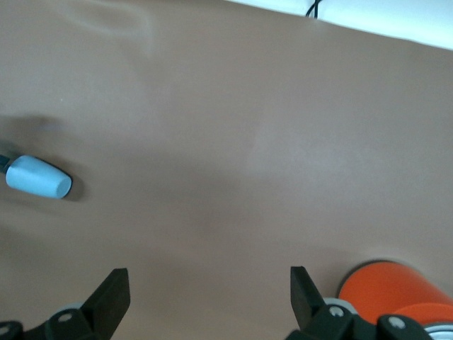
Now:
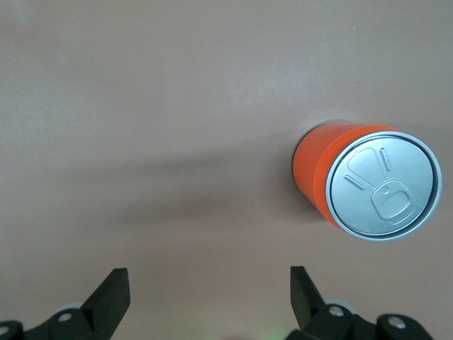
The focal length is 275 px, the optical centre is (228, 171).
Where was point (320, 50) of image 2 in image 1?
[413, 188]
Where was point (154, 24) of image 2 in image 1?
[261, 101]
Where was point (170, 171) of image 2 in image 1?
[215, 239]
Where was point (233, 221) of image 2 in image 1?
[256, 315]
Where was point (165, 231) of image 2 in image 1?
[184, 294]
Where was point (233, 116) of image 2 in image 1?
[299, 214]
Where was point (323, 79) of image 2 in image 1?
[404, 217]
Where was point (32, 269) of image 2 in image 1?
[43, 270]
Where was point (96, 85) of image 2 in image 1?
[184, 131]
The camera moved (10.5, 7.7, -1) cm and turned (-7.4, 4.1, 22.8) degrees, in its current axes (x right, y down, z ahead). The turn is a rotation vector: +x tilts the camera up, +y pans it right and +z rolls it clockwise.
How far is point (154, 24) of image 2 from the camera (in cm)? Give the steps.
Match in image 1: (261, 101)
Lens distortion: small
With the camera's turn undone = (261, 101) rotated by (7.4, -4.1, -22.8) degrees = (205, 59)
Disparity in x = 205 − 154 = 51 px
Pixels from centre = 205 − 228 = -23 px
Depth = (focal length × move right − pixels from centre × move ahead) / disparity = (275 × 10.5 − (-23) × (-1)) / 51 = (2887.5 − 23) / 51 = 2864.5 / 51 = 56.2 cm
